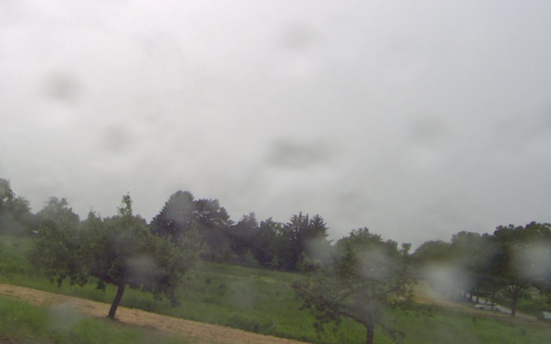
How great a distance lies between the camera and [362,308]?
17.0 m

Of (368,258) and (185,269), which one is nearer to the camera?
(368,258)

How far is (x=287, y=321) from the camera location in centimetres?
3341

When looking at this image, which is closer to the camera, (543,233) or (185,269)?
(185,269)

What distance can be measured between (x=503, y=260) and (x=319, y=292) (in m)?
64.9

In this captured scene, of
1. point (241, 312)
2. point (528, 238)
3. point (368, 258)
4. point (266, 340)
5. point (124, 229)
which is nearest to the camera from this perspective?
point (368, 258)

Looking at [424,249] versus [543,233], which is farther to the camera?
[543,233]

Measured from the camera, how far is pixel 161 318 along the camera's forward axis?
28.7m

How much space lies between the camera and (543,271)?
74.3m

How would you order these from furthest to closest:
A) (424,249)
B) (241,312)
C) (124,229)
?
(241,312) > (124,229) > (424,249)

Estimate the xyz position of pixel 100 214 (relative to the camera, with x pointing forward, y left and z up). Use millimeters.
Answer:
(22320, 7211, -1664)

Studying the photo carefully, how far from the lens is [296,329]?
30.5 m

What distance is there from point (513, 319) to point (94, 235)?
59791mm

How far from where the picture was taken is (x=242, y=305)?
37505mm

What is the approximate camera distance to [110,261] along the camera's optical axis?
19.9m

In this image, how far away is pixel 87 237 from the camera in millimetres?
19765

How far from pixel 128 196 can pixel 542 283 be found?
67123 millimetres

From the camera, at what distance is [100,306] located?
28499mm

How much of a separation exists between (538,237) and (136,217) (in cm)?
6945

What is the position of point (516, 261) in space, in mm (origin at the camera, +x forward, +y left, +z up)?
(74761, -29922, -11210)

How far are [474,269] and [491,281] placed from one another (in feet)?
8.68

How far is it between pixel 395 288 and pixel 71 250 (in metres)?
11.3

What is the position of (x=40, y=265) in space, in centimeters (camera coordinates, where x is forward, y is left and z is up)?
(1929, 861, -323)
